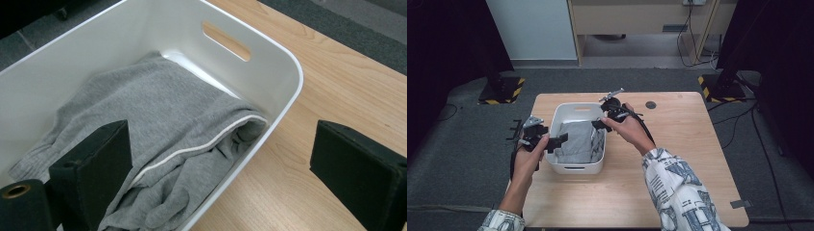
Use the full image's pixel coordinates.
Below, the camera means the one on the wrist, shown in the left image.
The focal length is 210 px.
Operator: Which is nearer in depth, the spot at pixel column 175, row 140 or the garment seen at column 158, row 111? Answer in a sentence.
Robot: Comparing the spot at pixel column 175, row 140 with the garment seen at column 158, row 111, the nearer to the camera is the spot at pixel column 175, row 140.
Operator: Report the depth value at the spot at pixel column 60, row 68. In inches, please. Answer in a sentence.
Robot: The estimated depth of the spot at pixel column 60, row 68 from the camera is 8.4 inches.
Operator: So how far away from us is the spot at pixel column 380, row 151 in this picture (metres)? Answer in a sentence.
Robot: The depth of the spot at pixel column 380, row 151 is 0.067 metres.
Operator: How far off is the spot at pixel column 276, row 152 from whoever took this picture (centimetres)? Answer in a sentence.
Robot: The distance between the lens and the spot at pixel column 276, row 152 is 23.3 centimetres.
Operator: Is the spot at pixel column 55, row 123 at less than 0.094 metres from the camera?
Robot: No
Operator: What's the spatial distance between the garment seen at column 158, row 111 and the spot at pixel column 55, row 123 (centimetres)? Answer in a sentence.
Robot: The straight-line distance between the garment seen at column 158, row 111 and the spot at pixel column 55, row 123 is 11.0 centimetres.
